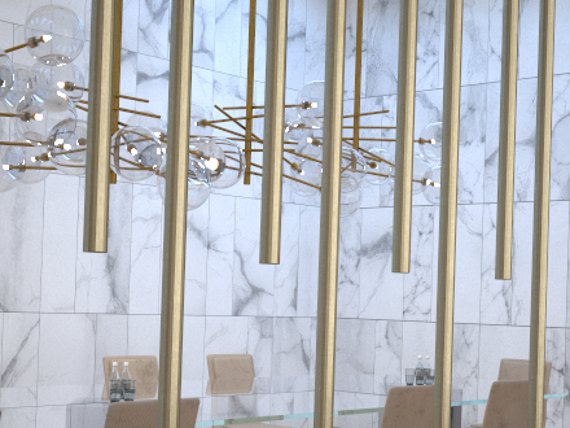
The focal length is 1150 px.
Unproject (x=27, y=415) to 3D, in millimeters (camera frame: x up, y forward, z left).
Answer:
(-969, 5515, 1236)

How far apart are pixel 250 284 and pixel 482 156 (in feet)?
9.11

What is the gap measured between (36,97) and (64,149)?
0.42m

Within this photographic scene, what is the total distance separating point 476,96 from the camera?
12.1 meters

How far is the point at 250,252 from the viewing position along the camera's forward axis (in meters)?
12.2

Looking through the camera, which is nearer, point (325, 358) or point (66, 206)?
point (325, 358)

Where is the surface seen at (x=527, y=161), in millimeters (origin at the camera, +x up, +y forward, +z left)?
(526, 11552, -2447)

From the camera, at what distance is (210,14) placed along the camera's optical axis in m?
11.9

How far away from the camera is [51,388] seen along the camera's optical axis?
714 centimetres

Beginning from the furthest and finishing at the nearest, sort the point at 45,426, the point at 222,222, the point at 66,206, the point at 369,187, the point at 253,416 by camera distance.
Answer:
the point at 369,187
the point at 222,222
the point at 66,206
the point at 253,416
the point at 45,426

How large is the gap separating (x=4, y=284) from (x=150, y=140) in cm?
464

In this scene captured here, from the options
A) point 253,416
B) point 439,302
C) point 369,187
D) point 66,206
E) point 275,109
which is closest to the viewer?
point 275,109

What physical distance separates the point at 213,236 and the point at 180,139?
10.7 m

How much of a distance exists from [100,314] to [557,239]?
4491 millimetres

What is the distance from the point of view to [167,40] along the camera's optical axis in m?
11.5

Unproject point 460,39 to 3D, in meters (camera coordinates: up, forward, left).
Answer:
(0.23, 1.54, -0.23)

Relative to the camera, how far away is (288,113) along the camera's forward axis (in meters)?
8.34

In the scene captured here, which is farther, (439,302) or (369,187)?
(369,187)

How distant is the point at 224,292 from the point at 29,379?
8.17 ft

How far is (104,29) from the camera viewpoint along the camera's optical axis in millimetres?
1106

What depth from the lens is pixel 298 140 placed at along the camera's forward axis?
736cm

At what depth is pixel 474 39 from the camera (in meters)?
12.1
